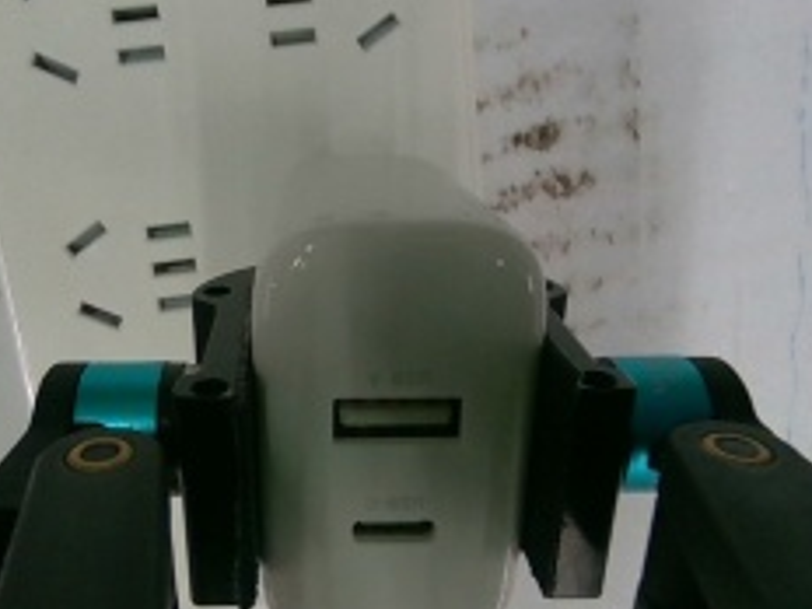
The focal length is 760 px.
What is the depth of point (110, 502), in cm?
6.7
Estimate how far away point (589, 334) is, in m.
0.17
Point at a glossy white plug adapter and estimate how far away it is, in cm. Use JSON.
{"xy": [397, 313], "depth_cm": 8.4}
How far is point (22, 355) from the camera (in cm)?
13.5
